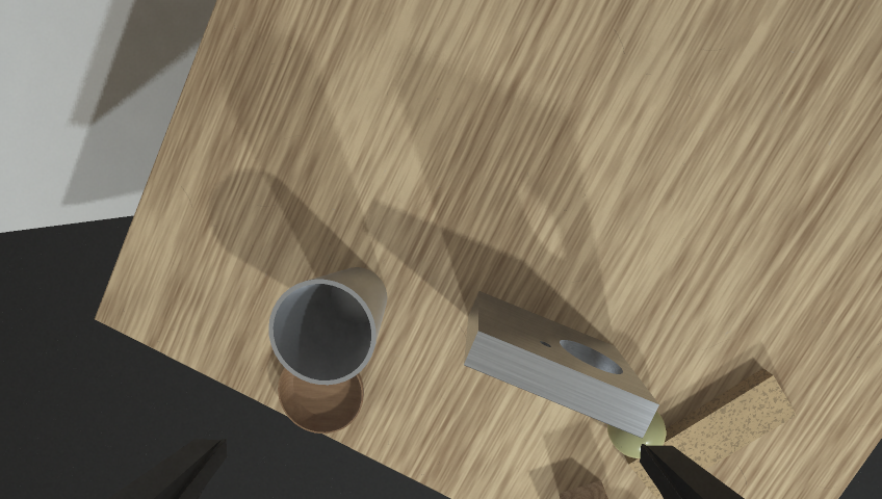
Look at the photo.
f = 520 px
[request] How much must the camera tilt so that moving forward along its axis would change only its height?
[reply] 10°.
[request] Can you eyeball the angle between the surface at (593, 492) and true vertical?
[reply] 0°.
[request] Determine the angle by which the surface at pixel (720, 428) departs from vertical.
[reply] 73°.
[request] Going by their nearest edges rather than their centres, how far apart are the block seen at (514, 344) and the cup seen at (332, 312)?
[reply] 5.7 cm.
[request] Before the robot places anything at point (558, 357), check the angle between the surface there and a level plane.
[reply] 90°.
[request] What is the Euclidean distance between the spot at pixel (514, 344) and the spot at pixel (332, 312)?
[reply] 16.9 cm.
